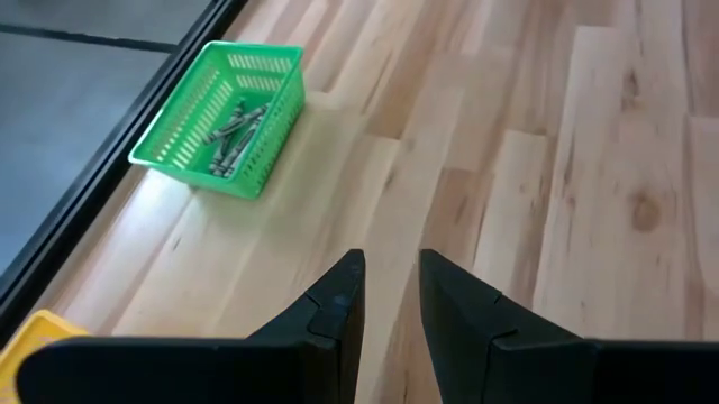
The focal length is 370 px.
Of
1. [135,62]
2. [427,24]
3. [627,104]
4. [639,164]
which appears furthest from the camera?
[135,62]

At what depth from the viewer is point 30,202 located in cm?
163.9

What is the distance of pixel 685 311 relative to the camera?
0.23 m

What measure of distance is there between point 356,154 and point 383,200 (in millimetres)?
57

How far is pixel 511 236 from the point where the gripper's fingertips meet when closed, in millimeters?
197

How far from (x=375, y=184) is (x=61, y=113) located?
2301 mm

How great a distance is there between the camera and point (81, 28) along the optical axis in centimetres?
227.7

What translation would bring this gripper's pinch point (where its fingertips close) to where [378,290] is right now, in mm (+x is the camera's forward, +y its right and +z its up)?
(167, 2, -45)

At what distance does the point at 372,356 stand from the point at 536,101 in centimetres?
26.3

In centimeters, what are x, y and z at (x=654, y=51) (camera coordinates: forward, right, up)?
(33.1, 26.9, 14.2)

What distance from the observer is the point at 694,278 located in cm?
24.0

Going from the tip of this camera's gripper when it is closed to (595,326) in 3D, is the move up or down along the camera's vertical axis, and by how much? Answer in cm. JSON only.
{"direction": "down", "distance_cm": 6.1}

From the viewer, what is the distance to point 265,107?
375 millimetres

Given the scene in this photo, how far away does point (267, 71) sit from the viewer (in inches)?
14.54

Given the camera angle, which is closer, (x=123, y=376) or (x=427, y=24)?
(x=123, y=376)

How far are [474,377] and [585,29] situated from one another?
1.352 ft

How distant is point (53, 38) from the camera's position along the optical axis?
90.14 inches

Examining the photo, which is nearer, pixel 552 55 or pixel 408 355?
pixel 408 355

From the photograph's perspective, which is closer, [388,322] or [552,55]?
[388,322]

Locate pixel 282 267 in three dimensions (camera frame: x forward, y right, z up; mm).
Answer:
(300, -65, -51)

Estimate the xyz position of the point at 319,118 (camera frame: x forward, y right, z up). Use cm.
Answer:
(36.9, -4.3, 8.8)

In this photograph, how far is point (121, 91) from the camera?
6.230 ft

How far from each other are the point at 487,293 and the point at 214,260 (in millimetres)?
287

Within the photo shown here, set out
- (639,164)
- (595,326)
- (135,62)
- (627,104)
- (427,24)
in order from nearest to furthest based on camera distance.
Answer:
(595,326)
(639,164)
(627,104)
(427,24)
(135,62)

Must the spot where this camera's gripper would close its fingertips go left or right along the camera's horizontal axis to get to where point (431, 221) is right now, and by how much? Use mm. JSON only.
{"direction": "right", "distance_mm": 47}

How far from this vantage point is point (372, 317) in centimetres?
26.8

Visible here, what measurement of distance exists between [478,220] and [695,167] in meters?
0.17
